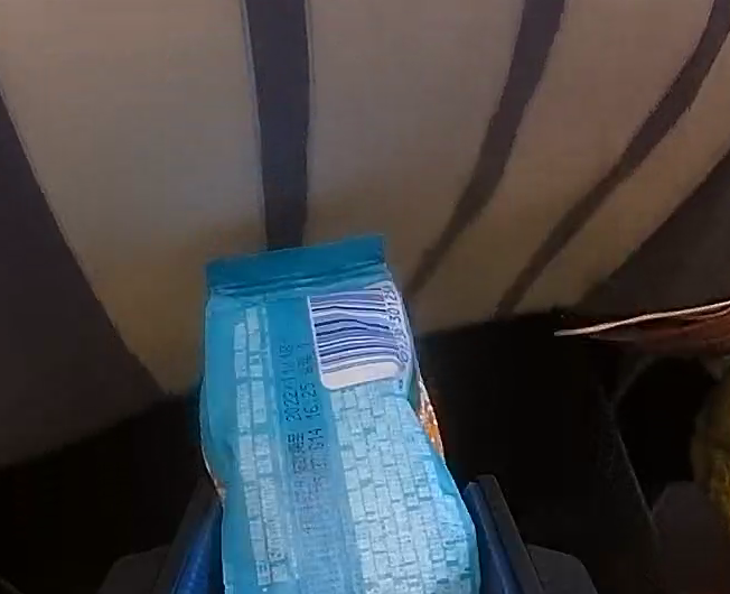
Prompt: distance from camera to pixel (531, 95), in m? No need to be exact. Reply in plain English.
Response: The range from the camera to pixel (531, 95) is 0.15 meters.

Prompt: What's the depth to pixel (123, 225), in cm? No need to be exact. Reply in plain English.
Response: The z-distance from the camera to pixel (123, 225) is 14 centimeters.

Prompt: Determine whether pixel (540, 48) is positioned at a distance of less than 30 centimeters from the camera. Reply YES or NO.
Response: YES

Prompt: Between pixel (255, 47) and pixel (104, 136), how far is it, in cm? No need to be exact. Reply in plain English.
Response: From pixel (104, 136) to pixel (255, 47) it is 3 centimeters.

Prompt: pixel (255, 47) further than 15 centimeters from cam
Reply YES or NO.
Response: NO

